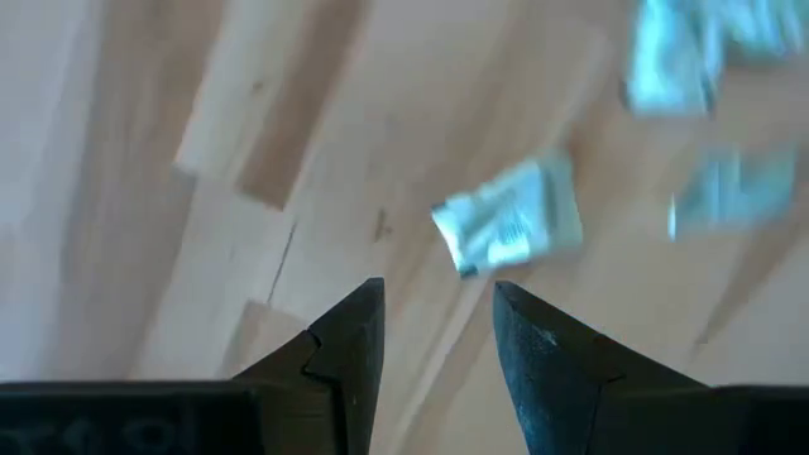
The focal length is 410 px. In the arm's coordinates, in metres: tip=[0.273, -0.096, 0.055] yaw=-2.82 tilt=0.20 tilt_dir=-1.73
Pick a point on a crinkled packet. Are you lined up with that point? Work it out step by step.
Crinkled packet: at (507, 223)
Going straight down, the gripper lands at: (419, 254)
Offset right in the picture ≈ 0.035 m
Offset up in the picture ≈ 0.013 m
Picture right, in the arm's axes = (cos(yaw), sin(yaw)) = (cos(-2.82), sin(-2.82)) = (-0.949, -0.316)
Picture up, in the arm's axes = (-sin(yaw), cos(yaw)) = (0.316, -0.949)
Move = offset right × picture right + offset up × picture up = 0.035 × (-0.949, -0.316) + 0.013 × (0.316, -0.949) = (-0.029, -0.023) m
Goal = tip + move = (0.273, -0.096) + (-0.029, -0.023) = (0.244, -0.119) m
Length of the move = √((-0.029)² + (-0.023)²) = 0.037 m
Lined up (within 0.02 m)? 0.037 ≥ 0.02, so no
